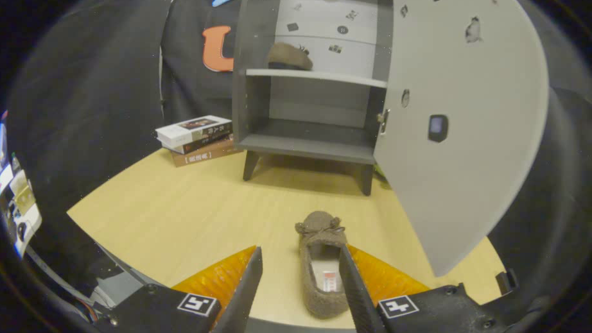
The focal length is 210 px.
Question: For this image, determine the depth of pixel (163, 112). Answer in cm. Number only.
Answer: 95.1

Question: Farther one, the cabinet at (310, 143) or the point at (172, 217)?
Answer: cabinet

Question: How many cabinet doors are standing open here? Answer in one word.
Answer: One

Question: how far away is pixel (469, 184) from the camera in this shot
Answer in cm. Number only.
Answer: 14.3

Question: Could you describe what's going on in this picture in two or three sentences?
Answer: A small grey cabinet with its door swung open stands on a light wood-coloured tabletop, with a brown shoe on its upper shelf and a similar shoe in front, near a two-fingered gripper. A small stack of books lies to the left of the cabinet. Dark fabric hangs in the background, with an orange shape against it.

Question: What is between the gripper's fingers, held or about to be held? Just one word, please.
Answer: Shoe

